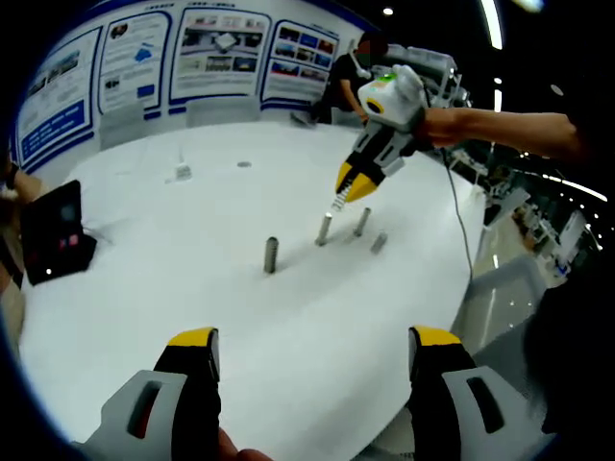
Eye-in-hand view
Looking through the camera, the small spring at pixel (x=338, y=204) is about 291 mm away.
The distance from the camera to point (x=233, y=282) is 248 mm.
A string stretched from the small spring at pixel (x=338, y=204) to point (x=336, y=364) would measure 213 mm.
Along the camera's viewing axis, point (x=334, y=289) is 274 mm out.
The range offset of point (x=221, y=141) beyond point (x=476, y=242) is 155 mm.
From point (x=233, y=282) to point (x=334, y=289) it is 138 mm.
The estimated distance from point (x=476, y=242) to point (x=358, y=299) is 510 mm.
